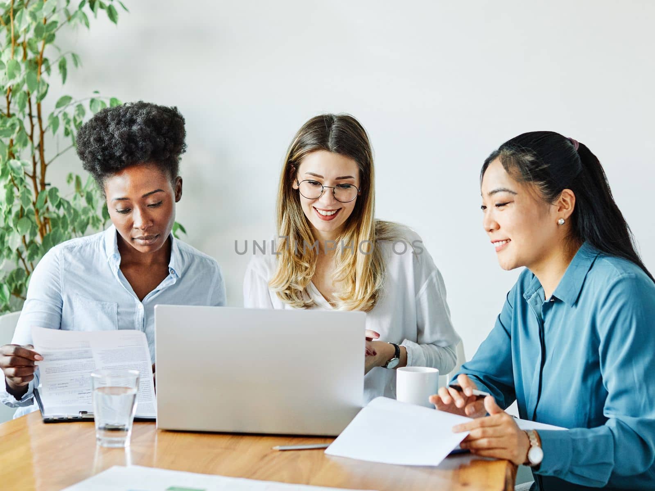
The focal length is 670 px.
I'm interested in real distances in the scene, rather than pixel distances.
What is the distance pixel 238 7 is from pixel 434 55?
911 mm

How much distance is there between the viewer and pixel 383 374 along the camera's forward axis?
1.84 meters

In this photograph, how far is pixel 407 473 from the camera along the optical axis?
105cm

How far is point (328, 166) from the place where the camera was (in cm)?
186

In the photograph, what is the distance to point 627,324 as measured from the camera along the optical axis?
1281 mm

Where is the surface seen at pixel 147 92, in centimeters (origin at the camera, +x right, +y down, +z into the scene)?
(-84, -71, 314)

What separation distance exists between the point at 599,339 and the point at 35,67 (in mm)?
2614

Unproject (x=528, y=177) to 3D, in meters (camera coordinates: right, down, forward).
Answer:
(0.44, -0.15, 1.47)

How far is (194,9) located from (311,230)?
1567mm

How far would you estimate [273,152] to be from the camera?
3.02 m

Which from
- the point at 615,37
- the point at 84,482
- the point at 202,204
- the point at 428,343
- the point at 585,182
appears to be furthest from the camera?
the point at 202,204

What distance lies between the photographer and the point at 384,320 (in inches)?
74.3

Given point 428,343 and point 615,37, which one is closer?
point 428,343

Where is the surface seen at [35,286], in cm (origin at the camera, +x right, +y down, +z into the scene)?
(-78, 11, 179)

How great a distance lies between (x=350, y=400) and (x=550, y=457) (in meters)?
0.36

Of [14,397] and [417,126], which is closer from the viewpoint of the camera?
[14,397]

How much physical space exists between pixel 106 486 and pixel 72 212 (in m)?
2.16

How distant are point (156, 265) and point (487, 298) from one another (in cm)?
148

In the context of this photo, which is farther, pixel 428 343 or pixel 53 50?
pixel 53 50

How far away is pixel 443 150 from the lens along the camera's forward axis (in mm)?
2816

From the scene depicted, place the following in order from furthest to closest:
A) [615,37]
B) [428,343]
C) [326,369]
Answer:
[615,37], [428,343], [326,369]

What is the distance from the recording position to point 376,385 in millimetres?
1836

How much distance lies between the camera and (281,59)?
9.78 feet
